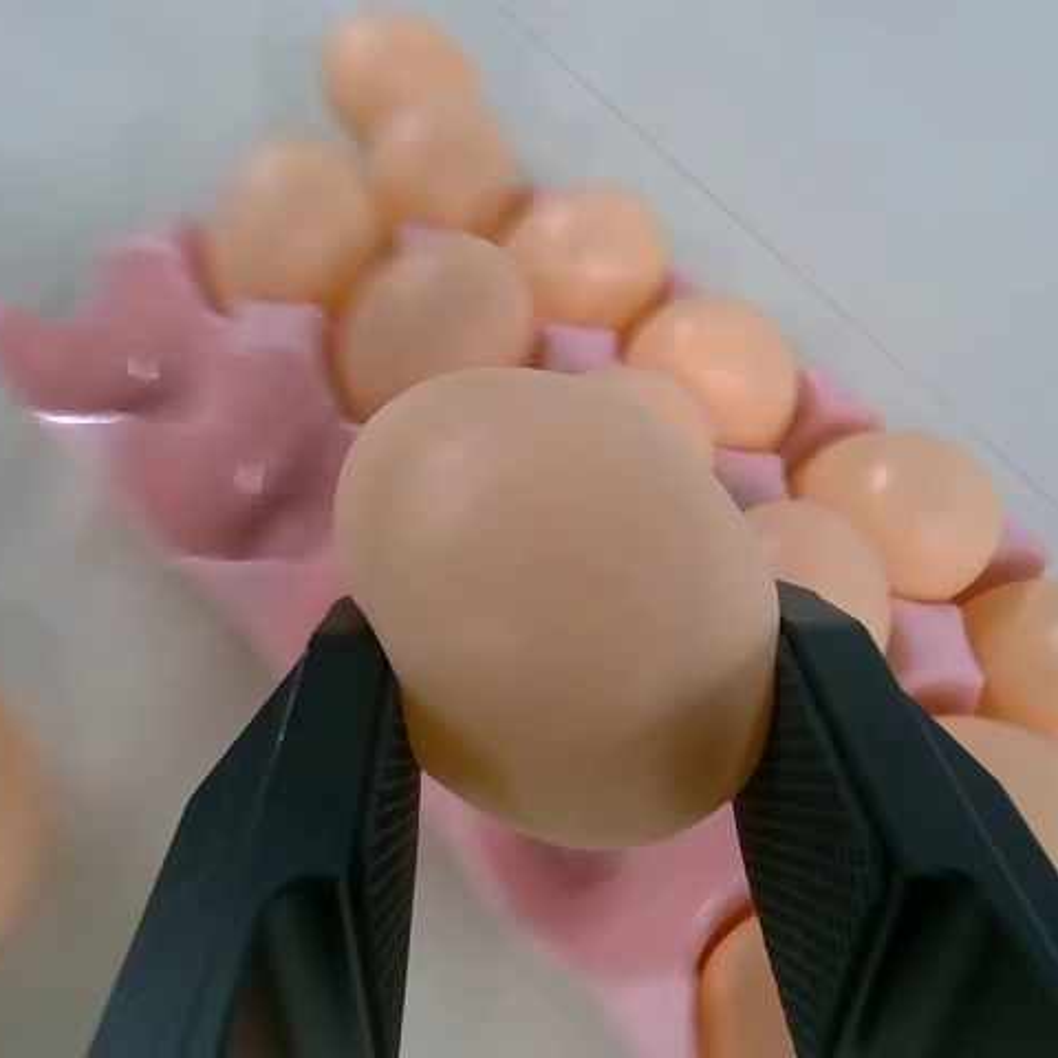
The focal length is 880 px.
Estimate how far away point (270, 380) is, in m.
0.183
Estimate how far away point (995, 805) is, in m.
0.062
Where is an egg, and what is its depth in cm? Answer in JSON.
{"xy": [560, 583], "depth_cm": 7.1}
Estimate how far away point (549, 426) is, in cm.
7.8
